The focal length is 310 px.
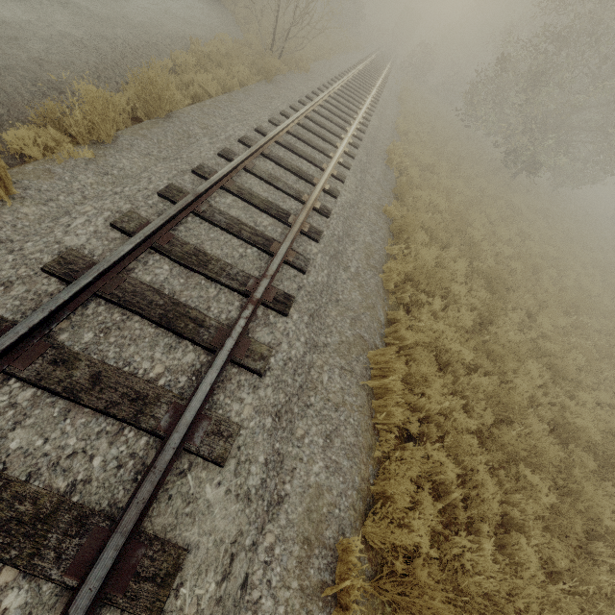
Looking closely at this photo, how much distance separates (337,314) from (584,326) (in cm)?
945

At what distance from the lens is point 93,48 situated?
8078 millimetres

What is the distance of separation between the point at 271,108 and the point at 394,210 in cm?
476

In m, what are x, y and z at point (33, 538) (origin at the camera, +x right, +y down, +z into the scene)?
(-1.78, 1.50, 1.99)

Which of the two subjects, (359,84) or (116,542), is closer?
(116,542)

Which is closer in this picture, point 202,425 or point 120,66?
point 202,425

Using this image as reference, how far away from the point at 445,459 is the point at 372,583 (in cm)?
168

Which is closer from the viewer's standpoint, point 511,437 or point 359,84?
point 511,437

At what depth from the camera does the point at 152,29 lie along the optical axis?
35.3 ft

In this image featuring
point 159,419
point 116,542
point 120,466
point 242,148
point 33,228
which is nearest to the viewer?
point 116,542

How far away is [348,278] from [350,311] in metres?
0.82

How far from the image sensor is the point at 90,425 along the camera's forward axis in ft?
8.31

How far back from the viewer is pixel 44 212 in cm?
374

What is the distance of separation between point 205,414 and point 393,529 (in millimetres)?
2165

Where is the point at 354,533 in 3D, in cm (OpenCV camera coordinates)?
(47, 229, 311)

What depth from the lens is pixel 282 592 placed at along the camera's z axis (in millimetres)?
2521

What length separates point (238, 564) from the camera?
2455 millimetres

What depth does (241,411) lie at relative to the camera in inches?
123

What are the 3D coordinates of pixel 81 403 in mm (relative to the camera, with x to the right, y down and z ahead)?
(-1877, 793, 2551)

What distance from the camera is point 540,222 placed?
15617mm

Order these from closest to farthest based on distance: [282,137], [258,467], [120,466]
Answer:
[120,466] → [258,467] → [282,137]

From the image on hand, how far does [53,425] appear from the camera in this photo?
2.43 m
